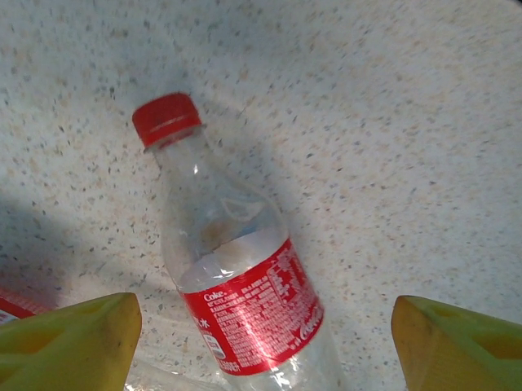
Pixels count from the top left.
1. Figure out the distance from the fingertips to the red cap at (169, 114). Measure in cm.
9.4 cm.
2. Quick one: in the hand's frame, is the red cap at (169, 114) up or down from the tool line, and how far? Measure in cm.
4.1 cm up.
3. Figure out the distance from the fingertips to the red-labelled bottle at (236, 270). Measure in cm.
4.3 cm.
